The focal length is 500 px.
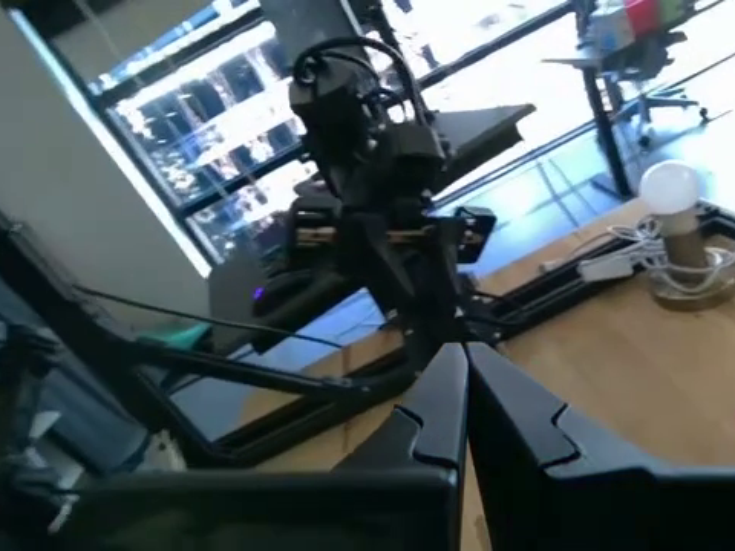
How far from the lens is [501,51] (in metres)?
3.294

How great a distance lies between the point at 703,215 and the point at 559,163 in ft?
9.918

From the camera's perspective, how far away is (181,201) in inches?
138.53

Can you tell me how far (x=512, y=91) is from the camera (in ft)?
11.114

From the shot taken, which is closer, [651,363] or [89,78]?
[651,363]

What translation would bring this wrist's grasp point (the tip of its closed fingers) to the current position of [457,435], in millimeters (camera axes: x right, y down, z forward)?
(-12, 2, -44)

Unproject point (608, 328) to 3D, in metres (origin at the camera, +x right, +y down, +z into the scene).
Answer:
(0.275, 0.060, 0.536)

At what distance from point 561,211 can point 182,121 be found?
2443mm

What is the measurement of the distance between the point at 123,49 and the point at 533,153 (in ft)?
9.051

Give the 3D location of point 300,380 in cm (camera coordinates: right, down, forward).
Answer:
(-8.0, 13.0, 62.9)

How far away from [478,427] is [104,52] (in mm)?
3691

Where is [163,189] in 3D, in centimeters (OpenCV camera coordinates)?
(-135.2, -58.0, 348.1)

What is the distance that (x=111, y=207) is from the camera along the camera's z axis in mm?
3337

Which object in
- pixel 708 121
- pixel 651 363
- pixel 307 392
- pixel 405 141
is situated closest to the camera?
pixel 405 141

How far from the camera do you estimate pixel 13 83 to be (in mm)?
3036

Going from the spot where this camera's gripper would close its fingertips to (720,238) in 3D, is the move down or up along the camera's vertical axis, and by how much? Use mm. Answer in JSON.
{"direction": "up", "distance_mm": 64}

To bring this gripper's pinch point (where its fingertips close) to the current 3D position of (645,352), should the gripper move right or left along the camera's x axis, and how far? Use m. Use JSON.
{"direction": "right", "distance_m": 0.262}

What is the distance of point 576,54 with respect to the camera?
2.141 meters

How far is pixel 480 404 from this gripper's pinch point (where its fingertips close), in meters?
0.026

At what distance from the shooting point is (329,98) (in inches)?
16.22

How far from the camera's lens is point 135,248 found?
11.292ft

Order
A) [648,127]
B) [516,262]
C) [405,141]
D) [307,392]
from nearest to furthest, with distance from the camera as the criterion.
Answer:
[405,141] < [307,392] < [516,262] < [648,127]

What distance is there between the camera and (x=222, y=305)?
41.94 inches

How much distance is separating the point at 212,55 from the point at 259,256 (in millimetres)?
2452

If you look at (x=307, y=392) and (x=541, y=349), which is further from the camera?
(x=307, y=392)

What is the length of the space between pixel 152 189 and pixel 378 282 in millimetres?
3423

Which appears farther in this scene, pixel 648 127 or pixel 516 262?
pixel 648 127
